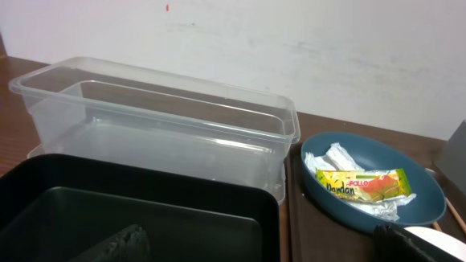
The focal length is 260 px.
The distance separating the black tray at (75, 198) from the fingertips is 28.5 cm.
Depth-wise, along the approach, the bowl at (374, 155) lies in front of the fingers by 31.9 cm.
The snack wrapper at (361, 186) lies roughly 31.3 cm from the fingertips.
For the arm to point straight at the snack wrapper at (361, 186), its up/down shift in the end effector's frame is 14.3 cm down.
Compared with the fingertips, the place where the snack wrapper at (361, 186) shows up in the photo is higher.
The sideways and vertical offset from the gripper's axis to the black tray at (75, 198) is 20.6 cm left and 10.9 cm down.
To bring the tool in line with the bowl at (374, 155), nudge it right.
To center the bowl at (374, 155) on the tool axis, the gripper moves 19.5 cm right and 13.7 cm down.
